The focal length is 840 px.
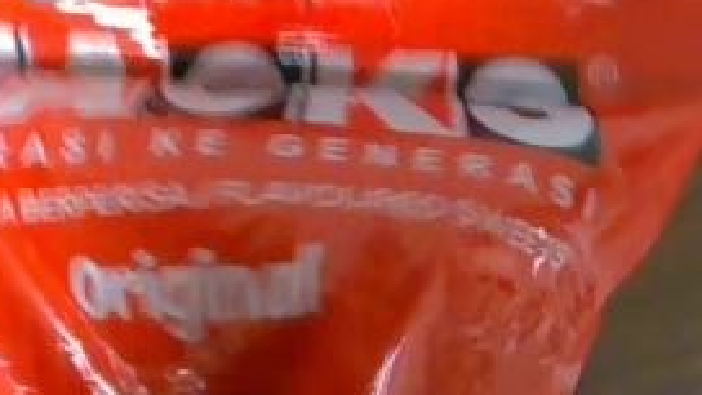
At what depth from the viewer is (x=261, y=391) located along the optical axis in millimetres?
85

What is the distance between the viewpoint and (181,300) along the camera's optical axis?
8.6 cm

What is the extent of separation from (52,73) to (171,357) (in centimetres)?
3.9

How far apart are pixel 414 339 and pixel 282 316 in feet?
0.046

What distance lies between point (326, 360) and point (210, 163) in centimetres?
2.4

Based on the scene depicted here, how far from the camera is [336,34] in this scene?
10.7cm

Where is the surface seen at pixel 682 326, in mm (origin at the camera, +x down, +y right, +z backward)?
(20, 51, -134)

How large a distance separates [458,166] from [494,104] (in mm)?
17

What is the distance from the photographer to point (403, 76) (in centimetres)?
10.6

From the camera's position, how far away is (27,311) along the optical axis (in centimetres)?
8.7

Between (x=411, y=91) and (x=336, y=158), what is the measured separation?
0.062ft

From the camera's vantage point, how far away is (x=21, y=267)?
8.8 cm

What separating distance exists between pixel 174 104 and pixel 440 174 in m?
0.031

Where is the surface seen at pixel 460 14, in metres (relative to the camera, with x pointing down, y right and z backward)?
(-0.024, 0.014, -0.110)

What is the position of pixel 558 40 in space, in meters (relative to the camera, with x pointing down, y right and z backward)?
(-0.021, 0.028, -0.114)

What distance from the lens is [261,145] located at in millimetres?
90

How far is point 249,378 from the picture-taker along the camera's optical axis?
0.279 ft

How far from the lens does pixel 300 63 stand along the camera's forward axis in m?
0.105
